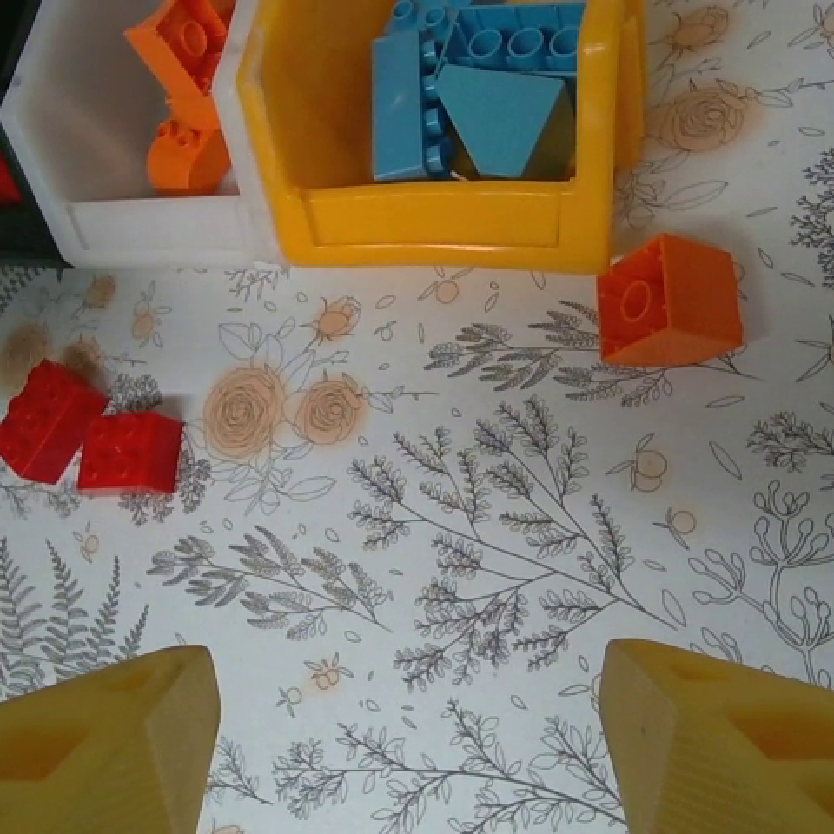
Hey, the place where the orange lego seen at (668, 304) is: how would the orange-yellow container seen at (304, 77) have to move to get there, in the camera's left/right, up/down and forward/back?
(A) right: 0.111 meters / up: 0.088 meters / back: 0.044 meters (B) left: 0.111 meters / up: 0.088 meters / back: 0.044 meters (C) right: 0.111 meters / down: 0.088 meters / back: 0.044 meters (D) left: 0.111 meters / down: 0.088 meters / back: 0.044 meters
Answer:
(C) right: 0.111 meters / down: 0.088 meters / back: 0.044 meters
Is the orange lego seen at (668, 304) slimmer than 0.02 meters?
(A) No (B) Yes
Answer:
(A) No
